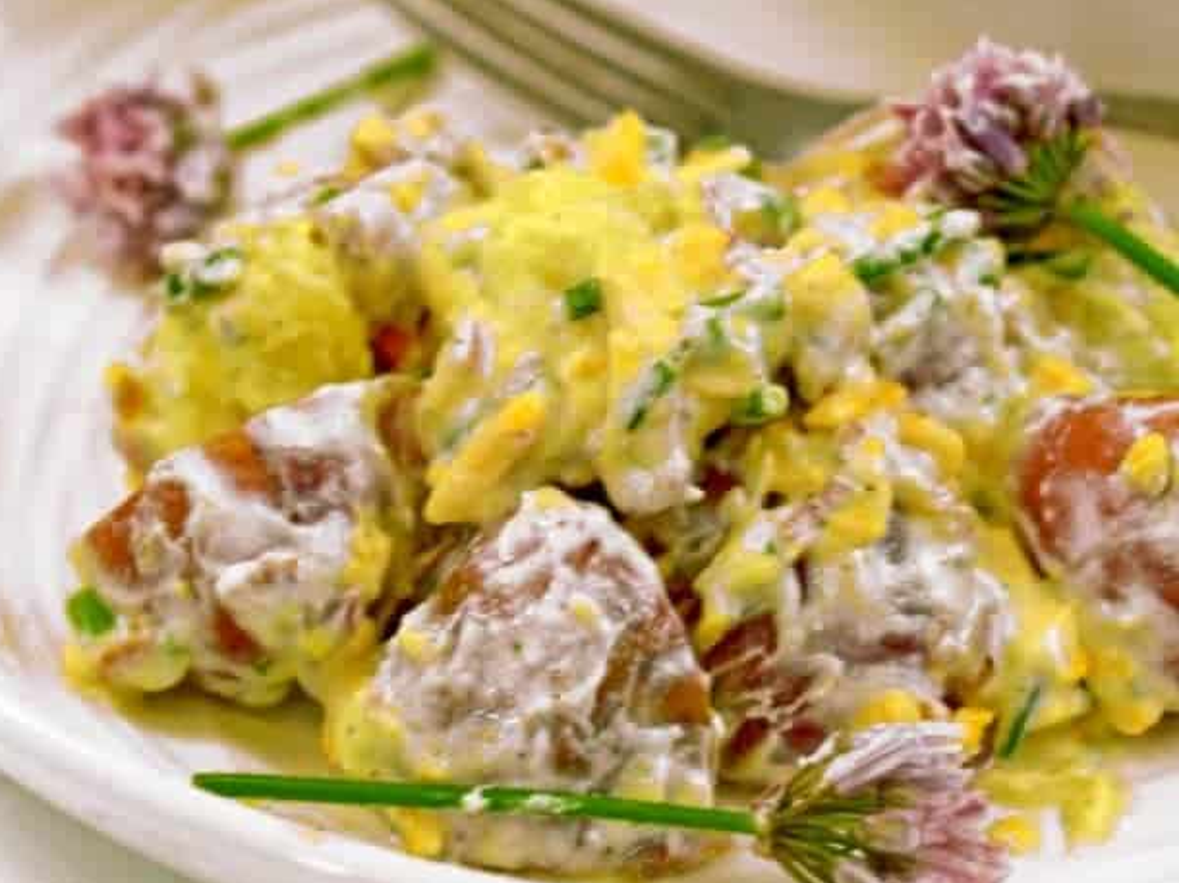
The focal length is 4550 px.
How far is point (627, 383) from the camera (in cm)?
51.7
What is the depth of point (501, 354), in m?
0.528
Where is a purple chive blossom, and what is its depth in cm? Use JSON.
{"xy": [890, 826], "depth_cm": 49.1}
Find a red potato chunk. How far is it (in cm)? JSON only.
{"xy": [544, 690], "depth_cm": 49.8}
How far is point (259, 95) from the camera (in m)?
0.676
